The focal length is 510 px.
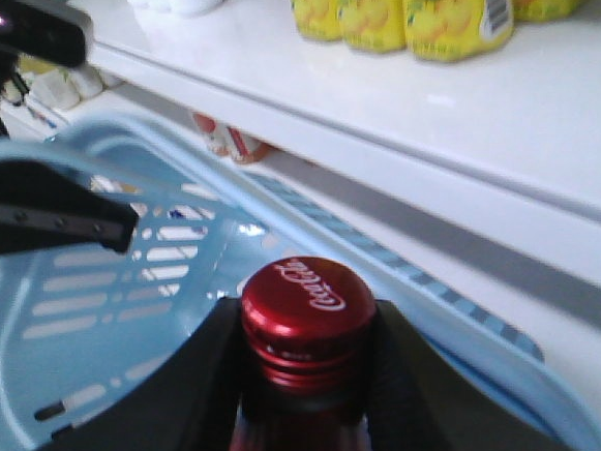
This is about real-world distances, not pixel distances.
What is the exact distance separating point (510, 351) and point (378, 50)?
27.5cm

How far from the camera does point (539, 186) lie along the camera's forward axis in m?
0.235

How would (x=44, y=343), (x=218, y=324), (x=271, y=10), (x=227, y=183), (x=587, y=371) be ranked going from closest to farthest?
(x=218, y=324)
(x=227, y=183)
(x=44, y=343)
(x=587, y=371)
(x=271, y=10)

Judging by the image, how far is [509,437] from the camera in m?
0.065

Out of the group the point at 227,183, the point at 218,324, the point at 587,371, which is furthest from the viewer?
the point at 587,371

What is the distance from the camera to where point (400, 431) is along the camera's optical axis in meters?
0.068

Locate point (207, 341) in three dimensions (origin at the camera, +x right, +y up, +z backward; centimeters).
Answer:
(-1.7, -2.1, -9.4)

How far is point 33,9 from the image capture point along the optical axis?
207 millimetres

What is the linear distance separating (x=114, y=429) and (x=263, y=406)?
2.0 centimetres

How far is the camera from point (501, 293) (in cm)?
54.9

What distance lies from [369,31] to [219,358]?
330 millimetres

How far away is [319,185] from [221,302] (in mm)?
661

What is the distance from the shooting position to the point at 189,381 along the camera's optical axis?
80 millimetres

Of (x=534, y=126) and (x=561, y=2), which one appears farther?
(x=561, y=2)

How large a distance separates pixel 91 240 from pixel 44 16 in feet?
0.363

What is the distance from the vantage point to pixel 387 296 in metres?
0.163

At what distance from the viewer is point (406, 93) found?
32.9 cm

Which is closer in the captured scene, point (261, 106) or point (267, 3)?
point (261, 106)

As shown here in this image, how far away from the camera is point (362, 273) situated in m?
0.173

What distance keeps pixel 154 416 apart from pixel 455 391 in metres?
0.043

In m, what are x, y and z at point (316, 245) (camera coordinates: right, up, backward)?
(0.006, -0.008, -0.195)

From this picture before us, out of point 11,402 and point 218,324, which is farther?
point 11,402

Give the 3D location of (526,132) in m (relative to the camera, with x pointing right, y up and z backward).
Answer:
(0.118, 0.049, -0.266)
